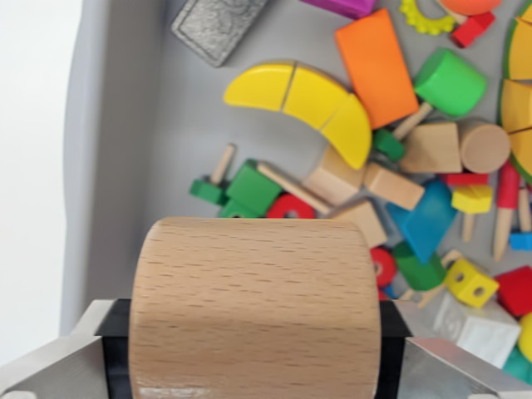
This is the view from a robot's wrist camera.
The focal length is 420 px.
breadth of the green cylinder at (447, 82): 0.055 m
farthest of the green cylinder at (447, 82) and the yellow holed cube at (471, 287): the yellow holed cube
